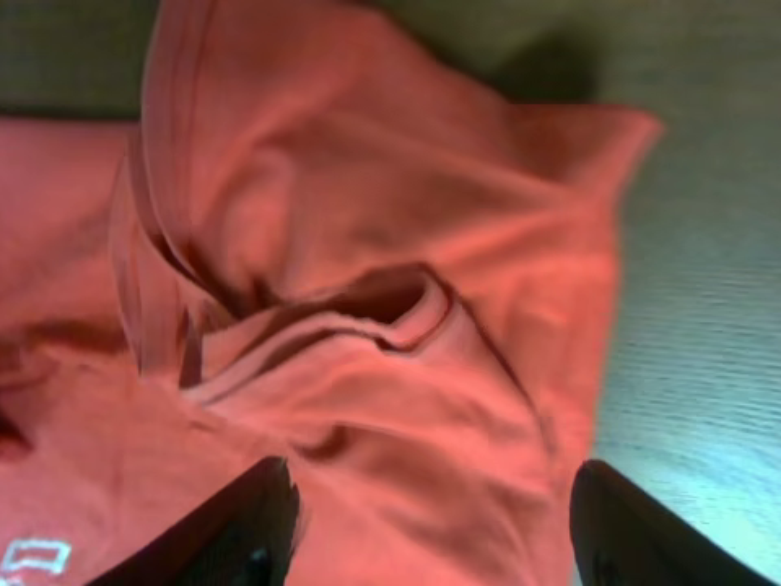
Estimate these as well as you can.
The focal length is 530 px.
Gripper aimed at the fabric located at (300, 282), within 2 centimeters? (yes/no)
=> No
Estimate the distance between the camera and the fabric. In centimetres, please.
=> About 18.8 centimeters from the camera.
